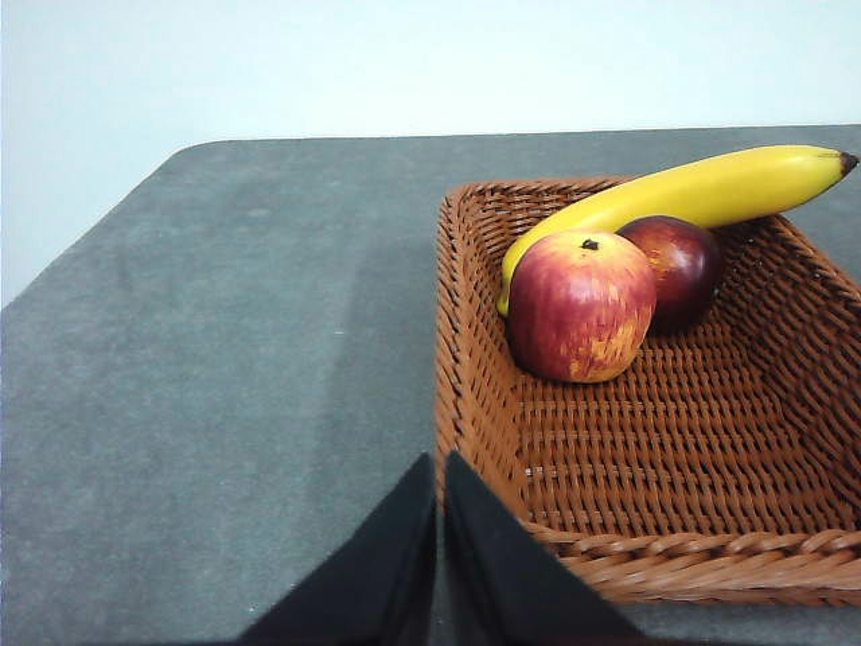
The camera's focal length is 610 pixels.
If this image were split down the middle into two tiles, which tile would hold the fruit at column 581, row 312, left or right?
right

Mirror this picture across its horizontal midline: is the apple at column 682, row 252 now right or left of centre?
right

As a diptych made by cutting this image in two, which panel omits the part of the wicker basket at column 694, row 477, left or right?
left

